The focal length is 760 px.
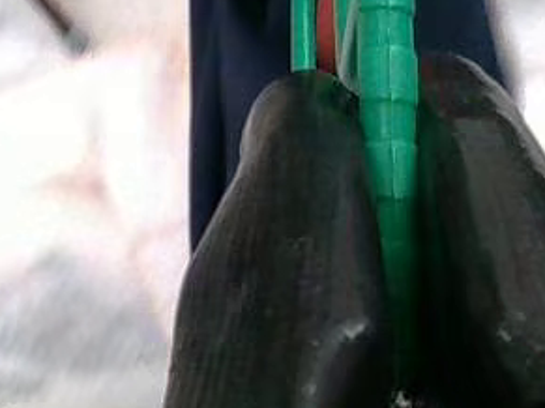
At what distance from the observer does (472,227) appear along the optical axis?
6.2 cm

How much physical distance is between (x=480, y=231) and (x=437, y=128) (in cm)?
1.3

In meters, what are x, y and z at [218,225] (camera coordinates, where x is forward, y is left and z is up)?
(0.066, 0.005, -0.002)

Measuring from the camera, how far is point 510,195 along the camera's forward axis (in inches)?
2.49

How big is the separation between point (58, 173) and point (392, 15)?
85.5 centimetres

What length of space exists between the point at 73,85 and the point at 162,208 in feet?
0.69

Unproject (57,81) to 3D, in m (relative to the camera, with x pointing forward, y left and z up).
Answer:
(0.942, 0.272, 0.155)

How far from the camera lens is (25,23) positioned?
98.1 cm

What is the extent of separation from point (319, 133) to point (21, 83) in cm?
94.0

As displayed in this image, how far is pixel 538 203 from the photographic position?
63mm

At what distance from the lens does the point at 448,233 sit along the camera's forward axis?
0.209 feet

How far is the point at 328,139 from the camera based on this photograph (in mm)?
69

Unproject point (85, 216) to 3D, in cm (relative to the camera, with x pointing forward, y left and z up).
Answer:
(86.5, 21.3, -1.3)

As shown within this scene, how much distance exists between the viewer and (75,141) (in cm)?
90.6

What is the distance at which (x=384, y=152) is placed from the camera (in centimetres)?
7.1

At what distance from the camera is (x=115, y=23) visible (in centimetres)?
98.1

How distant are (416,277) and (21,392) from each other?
2.565 feet
